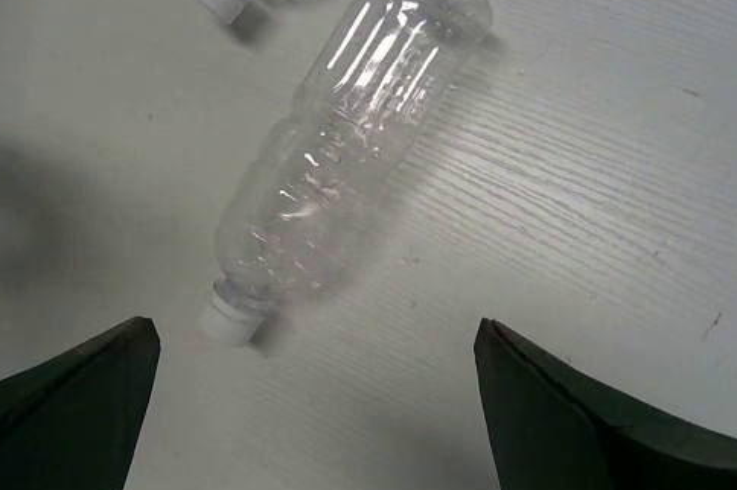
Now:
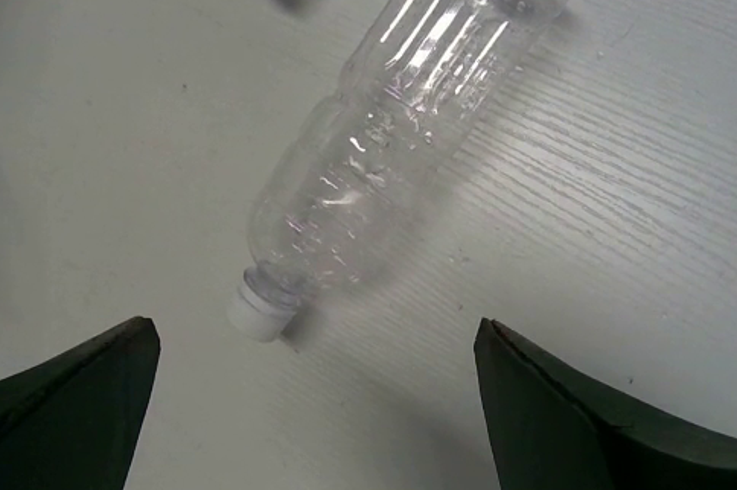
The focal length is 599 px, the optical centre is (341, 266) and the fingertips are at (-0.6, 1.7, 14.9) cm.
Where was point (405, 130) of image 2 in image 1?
[354, 146]
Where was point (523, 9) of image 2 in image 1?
[450, 36]
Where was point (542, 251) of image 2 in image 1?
[483, 249]
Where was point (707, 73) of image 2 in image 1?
[613, 84]
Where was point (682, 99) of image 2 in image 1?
[595, 107]
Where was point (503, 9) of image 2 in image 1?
[434, 36]
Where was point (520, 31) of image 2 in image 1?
[450, 54]
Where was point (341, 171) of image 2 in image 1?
[299, 185]
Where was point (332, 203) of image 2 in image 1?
[292, 216]
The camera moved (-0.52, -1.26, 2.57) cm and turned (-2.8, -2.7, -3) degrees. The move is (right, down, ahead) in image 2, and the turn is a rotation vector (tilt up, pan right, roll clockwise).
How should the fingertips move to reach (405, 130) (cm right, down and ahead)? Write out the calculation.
In image 1: (354, 146)
Lens distortion: small
With the camera's turn undone = (354, 146) rotated by (2.8, 2.7, 3) degrees = (390, 117)
Disparity in x = 390 - 405 = -15 px
Pixels from centre = 390 - 341 = 49 px
Depth = (focal length * move right - pixels from centre * move ahead) / disparity = (599 * (-0.52) - 49 * 2.57) / (-15) = (-311.48 - 125.93) / (-15) = -437.41 / (-15) = 29.2 cm
Right of the camera = (x - centre x) * depth / focal length = (405 - 341) * 29.2 / 599 = 3.1 cm
Down from the camera = (y - centre y) * depth / focal length = (130 - 266) * 29.2 / 599 = -6.6 cm
From the fingertips = (right, down, depth) - fingertips = (3.1, -6.6, 29.2) - (-0.6, 1.7, 14.9) = (3.7, -8.3, 14.3) cm
If I closed now, would that point be between the fingertips? no
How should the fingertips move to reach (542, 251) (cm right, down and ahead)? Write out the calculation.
In image 1: (483, 249)
Lens distortion: small
With the camera's turn undone = (483, 249) rotated by (2.8, 2.7, 3) degrees = (515, 228)
Disparity in x = 515 - 542 = -27 px
Pixels from centre = 515 - 341 = 174 px
Depth = (focal length * move right - pixels from centre * move ahead) / disparity = (599 * (-0.52) - 174 * 2.57) / (-27) = (-311.48 - 447.18) / (-27) = -758.66 / (-27) = 28.1 cm
Right of the camera = (x - centre x) * depth / focal length = (542 - 341) * 28.1 / 599 = 9.4 cm
Down from the camera = (y - centre y) * depth / focal length = (251 - 266) * 28.1 / 599 = -0.7 cm
From the fingertips = (right, down, depth) - fingertips = (9.4, -0.7, 28.1) - (-0.6, 1.7, 14.9) = (10.0, -2.4, 13.2) cm
If I closed now, would that point be between the fingertips? no
